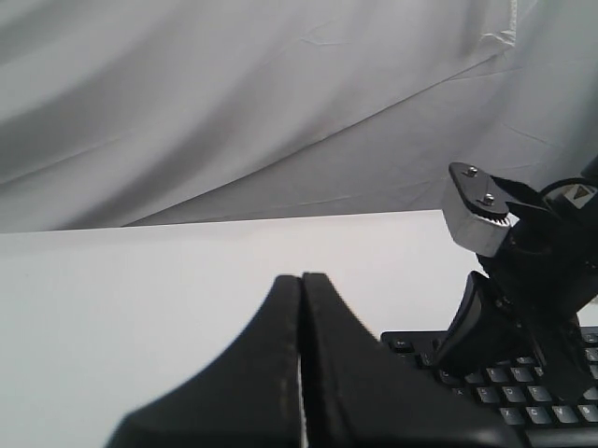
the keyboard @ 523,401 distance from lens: 10.0 inches
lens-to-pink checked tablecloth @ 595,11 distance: not in this picture
